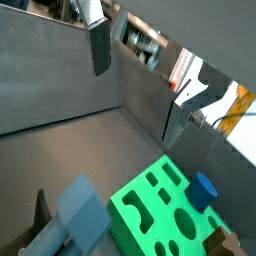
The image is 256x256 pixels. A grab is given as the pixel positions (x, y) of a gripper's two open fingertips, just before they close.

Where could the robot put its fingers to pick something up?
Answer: [[189, 176], [208, 216]]

